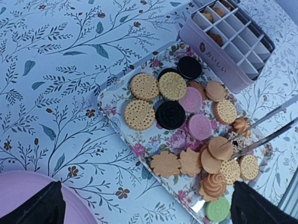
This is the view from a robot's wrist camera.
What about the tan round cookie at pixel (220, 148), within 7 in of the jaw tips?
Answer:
no
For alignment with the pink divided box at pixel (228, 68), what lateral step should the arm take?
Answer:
right by 5.8 in
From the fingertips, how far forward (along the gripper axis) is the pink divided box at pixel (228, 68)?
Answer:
around 10.5 in
